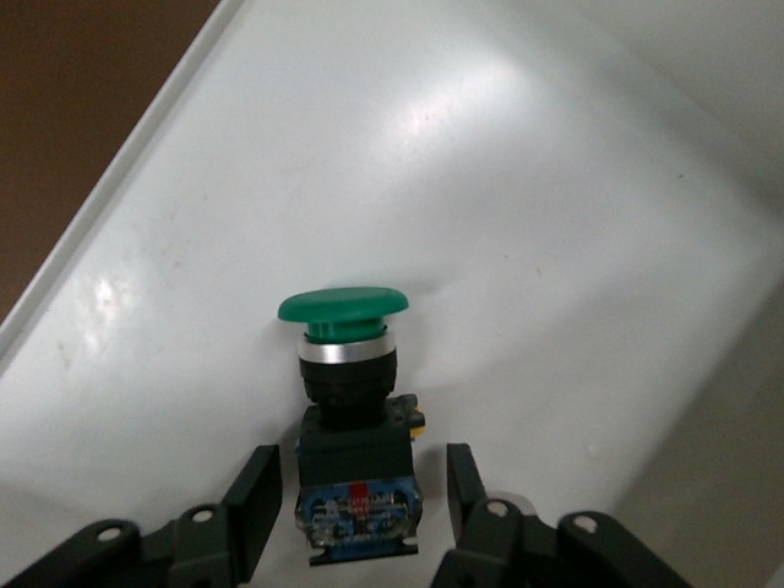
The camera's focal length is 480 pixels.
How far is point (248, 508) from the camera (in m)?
0.125
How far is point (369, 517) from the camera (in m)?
0.129
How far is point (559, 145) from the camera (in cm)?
16.1
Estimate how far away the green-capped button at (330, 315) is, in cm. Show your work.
Real size ≈ 3.1 cm
Edge pixels: (281, 319), (398, 311)
Size in the image = √((398 - 281)² + (319 - 311)²) = 117 px
Distance = focal length × real size / size in the image = 480 × 3.1 / 117 = 12.7 cm
